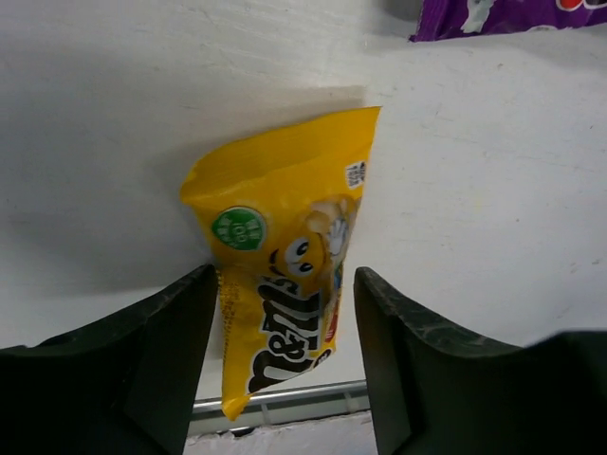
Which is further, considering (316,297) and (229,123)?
(316,297)

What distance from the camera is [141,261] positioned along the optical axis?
5.39 inches

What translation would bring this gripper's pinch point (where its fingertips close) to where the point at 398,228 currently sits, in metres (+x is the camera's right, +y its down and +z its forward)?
(0.050, -0.018, 0.015)

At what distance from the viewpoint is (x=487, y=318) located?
0.239m

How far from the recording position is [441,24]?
0.100 meters

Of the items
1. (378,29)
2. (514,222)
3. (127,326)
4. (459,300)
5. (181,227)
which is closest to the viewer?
(127,326)

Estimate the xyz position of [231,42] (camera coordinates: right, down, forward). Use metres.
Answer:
(-0.017, -0.051, 0.100)

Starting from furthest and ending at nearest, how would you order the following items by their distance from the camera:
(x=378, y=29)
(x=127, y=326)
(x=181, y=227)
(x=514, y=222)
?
1. (x=514, y=222)
2. (x=181, y=227)
3. (x=378, y=29)
4. (x=127, y=326)

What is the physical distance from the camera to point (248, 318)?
0.491ft

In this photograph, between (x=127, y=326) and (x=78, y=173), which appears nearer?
(x=127, y=326)

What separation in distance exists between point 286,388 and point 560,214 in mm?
180

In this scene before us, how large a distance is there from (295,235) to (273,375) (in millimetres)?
71

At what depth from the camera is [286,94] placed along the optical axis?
0.113m

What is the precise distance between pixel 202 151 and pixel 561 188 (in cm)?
16.8

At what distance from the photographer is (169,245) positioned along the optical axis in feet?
0.446

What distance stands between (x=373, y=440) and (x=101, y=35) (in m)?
0.334

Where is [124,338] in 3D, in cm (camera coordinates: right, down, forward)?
(-3.4, 2.2, 7.4)

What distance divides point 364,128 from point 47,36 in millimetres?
87

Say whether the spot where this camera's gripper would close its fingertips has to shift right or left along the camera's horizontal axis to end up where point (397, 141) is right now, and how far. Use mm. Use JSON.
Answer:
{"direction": "right", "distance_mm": 42}

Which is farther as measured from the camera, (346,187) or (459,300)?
(459,300)

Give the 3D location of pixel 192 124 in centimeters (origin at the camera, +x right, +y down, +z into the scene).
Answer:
(-3.1, -3.2, 11.1)

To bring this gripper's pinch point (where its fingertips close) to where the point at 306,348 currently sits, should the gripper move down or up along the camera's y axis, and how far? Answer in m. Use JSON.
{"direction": "down", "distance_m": 0.032}

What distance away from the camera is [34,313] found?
5.45 inches

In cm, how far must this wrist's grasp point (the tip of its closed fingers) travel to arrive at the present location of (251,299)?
1.6

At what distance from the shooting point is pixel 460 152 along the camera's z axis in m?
0.146

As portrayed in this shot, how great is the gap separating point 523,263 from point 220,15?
0.202 meters

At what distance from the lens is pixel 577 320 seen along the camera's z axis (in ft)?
0.927
